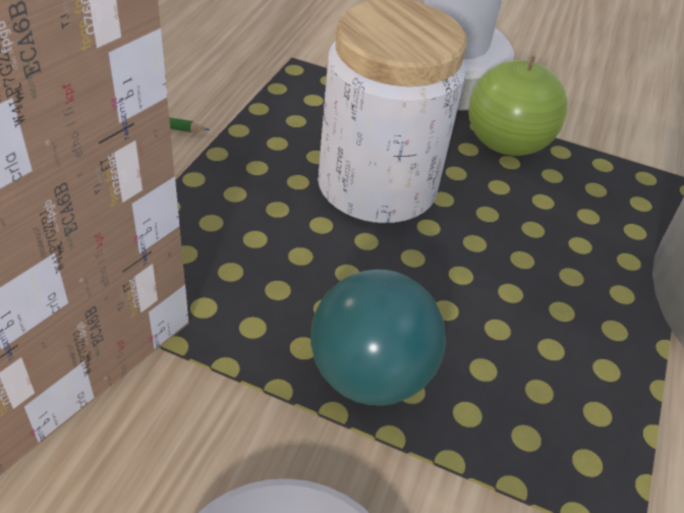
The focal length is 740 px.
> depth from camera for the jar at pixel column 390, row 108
15.9 inches
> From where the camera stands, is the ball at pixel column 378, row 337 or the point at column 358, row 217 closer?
The ball at pixel column 378, row 337
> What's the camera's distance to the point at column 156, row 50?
11.0 inches
